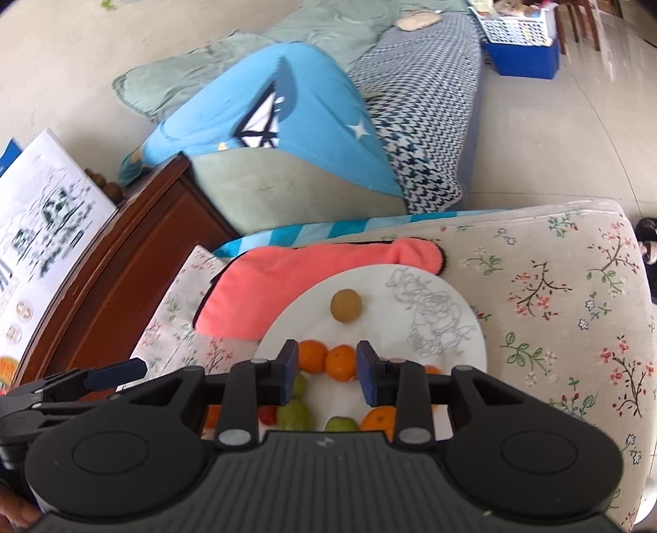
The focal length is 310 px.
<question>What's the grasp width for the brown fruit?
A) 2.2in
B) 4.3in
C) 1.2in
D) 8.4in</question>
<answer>C) 1.2in</answer>
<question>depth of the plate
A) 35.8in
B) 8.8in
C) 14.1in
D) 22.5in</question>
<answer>B) 8.8in</answer>
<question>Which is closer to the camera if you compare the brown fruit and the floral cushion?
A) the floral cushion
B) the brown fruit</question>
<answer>A) the floral cushion</answer>
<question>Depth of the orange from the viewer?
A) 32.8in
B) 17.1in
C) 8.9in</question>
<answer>C) 8.9in</answer>
